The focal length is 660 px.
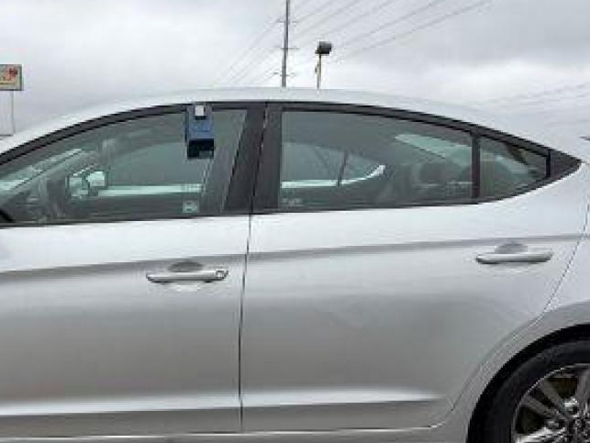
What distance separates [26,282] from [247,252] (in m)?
0.79

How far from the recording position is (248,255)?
234 cm

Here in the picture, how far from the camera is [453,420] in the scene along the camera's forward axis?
2579mm

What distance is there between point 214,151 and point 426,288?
0.92 metres

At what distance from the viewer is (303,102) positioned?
2.66m

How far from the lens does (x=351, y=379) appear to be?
2471 millimetres

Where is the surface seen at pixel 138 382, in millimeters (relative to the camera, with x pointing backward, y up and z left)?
(-2321, -588, 576)

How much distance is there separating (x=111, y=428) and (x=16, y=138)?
1163mm

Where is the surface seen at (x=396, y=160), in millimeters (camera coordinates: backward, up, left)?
(-2635, 223, -371)

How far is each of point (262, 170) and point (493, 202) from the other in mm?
864

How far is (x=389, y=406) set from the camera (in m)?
2.52

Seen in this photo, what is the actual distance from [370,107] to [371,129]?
0.10 metres

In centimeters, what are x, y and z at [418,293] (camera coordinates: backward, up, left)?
(-244, -26, -43)

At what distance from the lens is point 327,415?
97.6 inches

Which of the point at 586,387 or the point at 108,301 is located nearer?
the point at 108,301

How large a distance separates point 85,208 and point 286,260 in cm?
77

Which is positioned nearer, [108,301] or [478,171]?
[108,301]

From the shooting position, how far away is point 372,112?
107 inches

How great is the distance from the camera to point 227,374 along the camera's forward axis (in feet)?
7.80

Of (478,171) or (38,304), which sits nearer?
(38,304)

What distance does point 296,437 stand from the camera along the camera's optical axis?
2.48m
